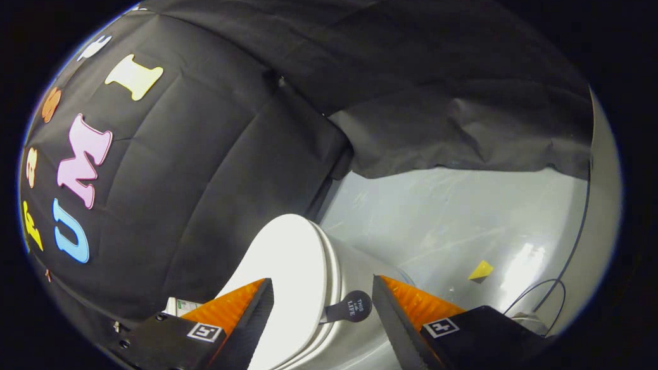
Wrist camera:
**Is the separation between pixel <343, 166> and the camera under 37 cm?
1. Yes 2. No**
2

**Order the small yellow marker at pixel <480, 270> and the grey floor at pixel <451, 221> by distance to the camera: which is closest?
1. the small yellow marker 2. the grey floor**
1

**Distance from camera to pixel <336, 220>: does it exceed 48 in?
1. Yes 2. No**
2

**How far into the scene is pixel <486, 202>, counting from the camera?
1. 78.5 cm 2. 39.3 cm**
2

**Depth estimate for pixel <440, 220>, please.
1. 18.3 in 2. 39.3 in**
1

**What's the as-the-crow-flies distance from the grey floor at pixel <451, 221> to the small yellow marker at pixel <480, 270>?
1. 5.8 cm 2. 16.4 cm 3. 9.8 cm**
2

